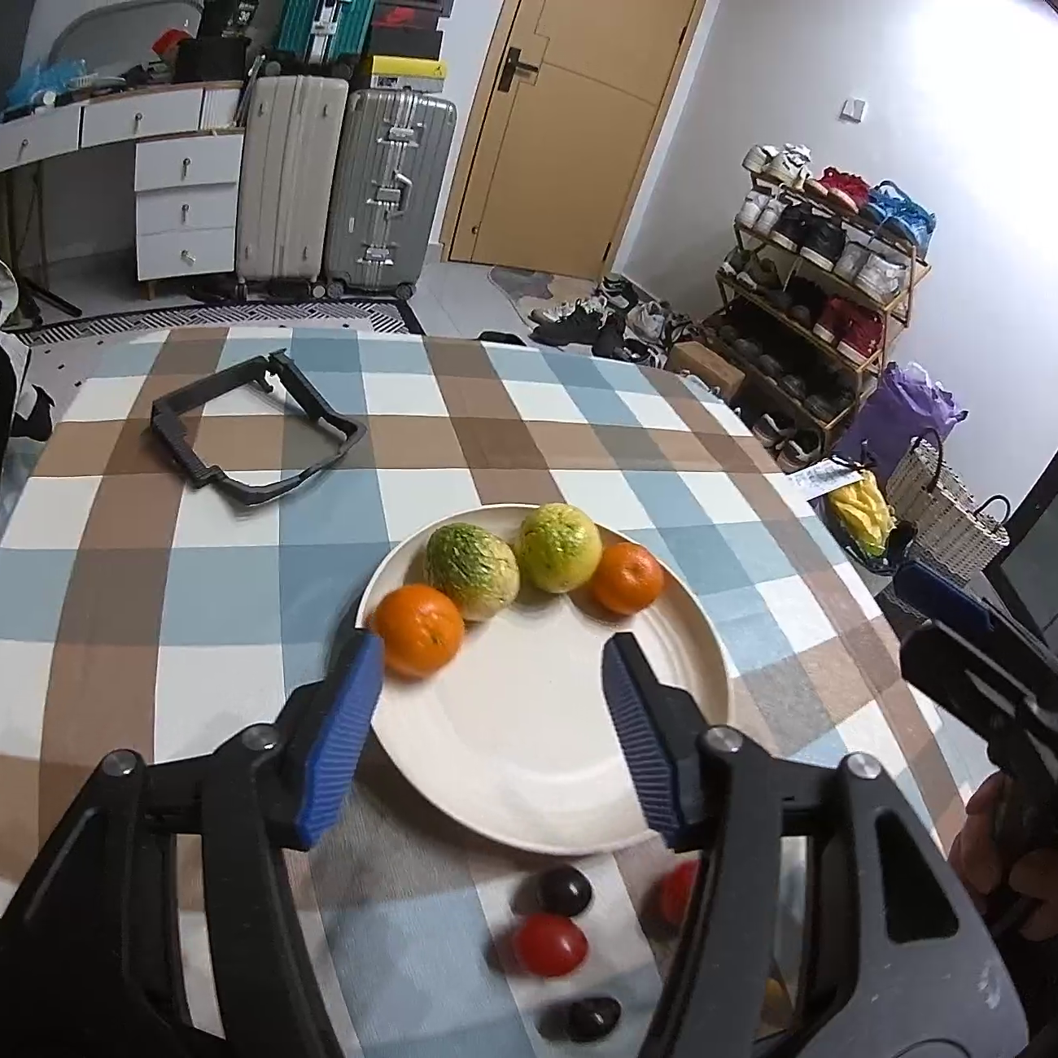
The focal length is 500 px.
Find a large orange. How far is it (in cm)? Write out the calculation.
Location: (417, 622)
Edge pixels: (401, 587), (436, 670)
Size in the image = sqrt((436 - 401)^2 + (670 - 587)^2) = 90 px
Physical size: about 4.0 cm
Depth = focal length * physical size / size in the image = 500 * 4.0 / 90 = 22.2 cm
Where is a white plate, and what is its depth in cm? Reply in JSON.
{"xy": [507, 740], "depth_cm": 21.7}
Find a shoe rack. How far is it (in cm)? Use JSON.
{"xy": [896, 313], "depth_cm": 108.4}
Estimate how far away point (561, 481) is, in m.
0.373
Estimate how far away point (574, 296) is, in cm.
213.9
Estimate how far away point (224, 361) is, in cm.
37.9
